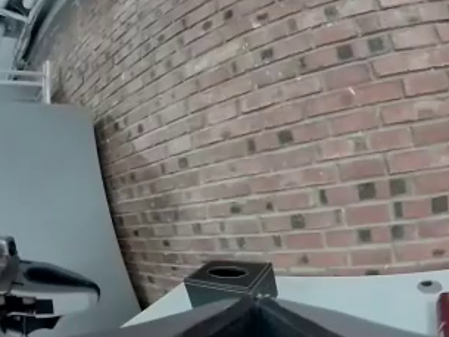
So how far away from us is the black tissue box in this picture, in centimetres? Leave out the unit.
51.0

